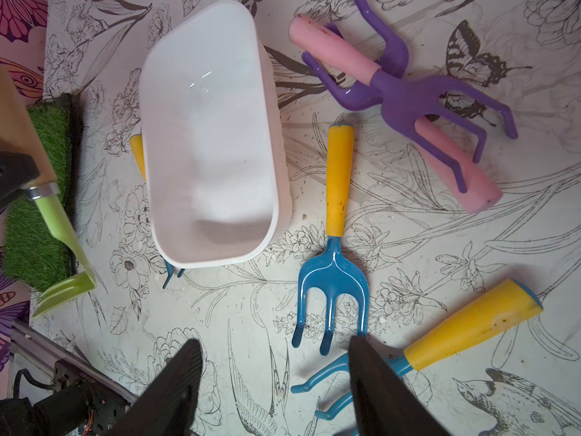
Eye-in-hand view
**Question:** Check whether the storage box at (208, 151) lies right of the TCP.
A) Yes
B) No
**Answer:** B

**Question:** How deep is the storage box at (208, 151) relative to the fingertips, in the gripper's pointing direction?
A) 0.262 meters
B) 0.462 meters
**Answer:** A

